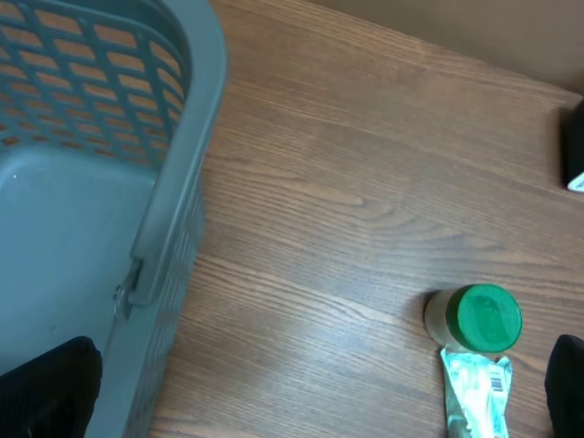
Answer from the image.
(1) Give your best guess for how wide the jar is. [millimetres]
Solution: 61 mm
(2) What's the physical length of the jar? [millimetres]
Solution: 97 mm
